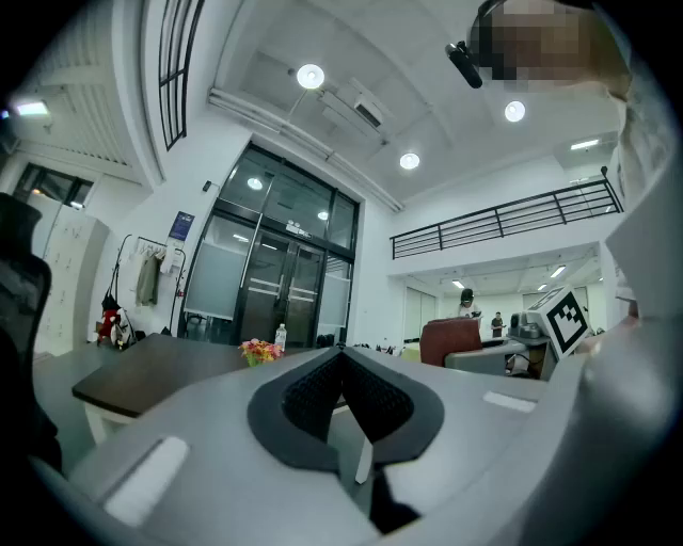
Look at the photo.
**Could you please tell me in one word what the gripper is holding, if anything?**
Nothing

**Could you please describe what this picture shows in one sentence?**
A wide-angle view from a gripper shows a bright, high-ceilinged room with tall glass doors, a dark-topped table, colourful flowers, a clear bottle, a clothes rack and a few people.

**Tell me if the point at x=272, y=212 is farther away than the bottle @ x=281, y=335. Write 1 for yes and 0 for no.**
1

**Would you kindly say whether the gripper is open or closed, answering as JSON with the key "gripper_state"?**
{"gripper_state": "closed"}

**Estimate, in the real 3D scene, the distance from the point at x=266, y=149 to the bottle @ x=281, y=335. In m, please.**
approx. 4.09 m

